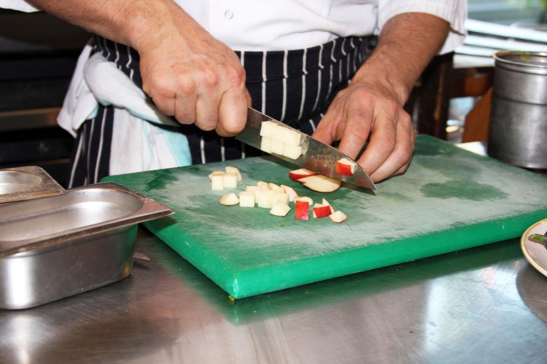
The distance from the camera to the chef knife at (309, 151) comes out to 1157 mm.
The Euclidean distance from the spot at (524, 140) to the striped apron at (267, 88) measures 382 mm.
The striped apron at (267, 88) is at a depth of 1284 mm.
